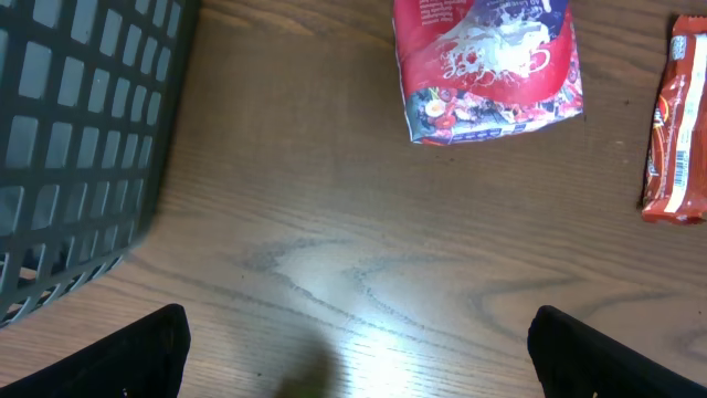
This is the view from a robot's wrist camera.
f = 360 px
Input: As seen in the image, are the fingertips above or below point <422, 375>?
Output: above
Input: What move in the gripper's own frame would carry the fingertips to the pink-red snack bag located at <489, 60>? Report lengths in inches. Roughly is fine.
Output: 4 inches right / 2 inches up / 8 inches forward
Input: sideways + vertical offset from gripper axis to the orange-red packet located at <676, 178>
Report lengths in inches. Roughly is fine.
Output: 11 inches right / 2 inches down
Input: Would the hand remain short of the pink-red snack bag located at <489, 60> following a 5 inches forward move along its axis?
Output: yes
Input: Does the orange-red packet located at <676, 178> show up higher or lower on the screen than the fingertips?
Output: higher
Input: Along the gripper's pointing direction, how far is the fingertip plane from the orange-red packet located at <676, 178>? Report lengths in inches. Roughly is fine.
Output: about 8 inches
